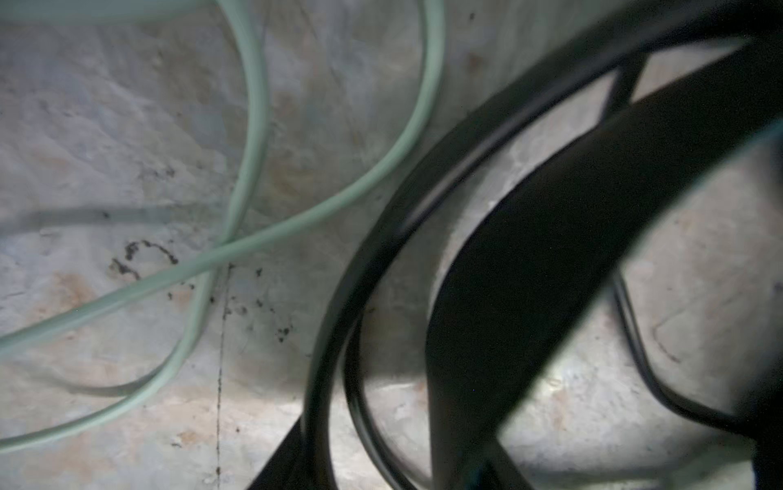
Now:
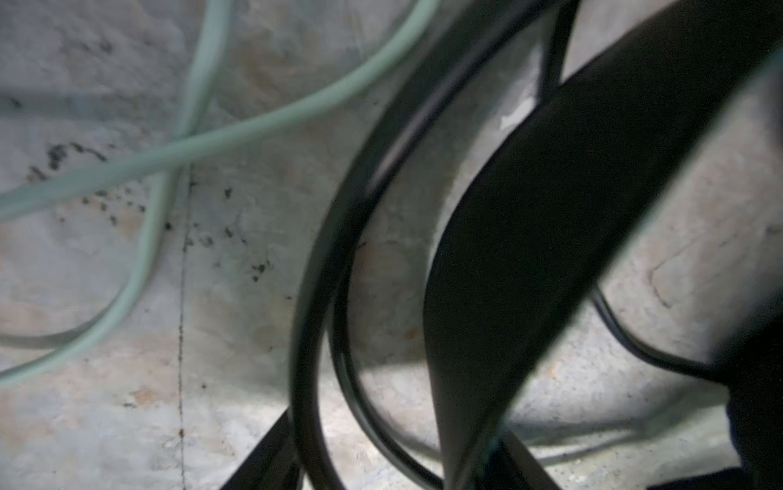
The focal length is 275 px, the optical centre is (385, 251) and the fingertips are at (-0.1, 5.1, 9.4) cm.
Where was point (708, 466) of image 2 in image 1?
out of view
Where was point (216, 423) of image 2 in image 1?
[248, 463]
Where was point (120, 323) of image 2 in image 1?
[173, 377]
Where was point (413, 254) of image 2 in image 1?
[417, 317]
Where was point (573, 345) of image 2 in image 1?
[580, 398]
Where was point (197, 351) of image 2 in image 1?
[232, 400]
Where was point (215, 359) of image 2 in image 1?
[247, 407]
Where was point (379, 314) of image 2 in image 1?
[390, 369]
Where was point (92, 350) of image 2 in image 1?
[149, 398]
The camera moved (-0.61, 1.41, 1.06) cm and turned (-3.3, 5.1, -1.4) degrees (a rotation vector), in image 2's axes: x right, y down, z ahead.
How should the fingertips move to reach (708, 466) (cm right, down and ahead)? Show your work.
Match in image 1: out of view, so can't triangulate
Depth by eye ≈ 13.3 cm
Right of the camera ≈ 15.7 cm
Down from the camera ≈ 9.7 cm
Offset = (right, down, depth) - fingertips = (15.7, 9.7, 13.3) - (-0.1, 5.1, 9.4) = (15.8, 4.6, 3.9) cm
Between the fingers? no
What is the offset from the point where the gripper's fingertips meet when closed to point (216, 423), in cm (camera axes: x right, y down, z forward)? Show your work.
Match in image 1: (248, 463)
Lens distortion: small, but non-square pixels can throw off triangulation
Depth by eye ≈ 10.0 cm
Right of the camera ≈ -6.2 cm
Down from the camera ≈ 5.8 cm
Offset = (right, down, depth) - fingertips = (-6.2, 5.8, 10.0) - (-0.1, 5.1, 9.4) = (-6.1, 0.7, 0.6) cm
Between the fingers? no
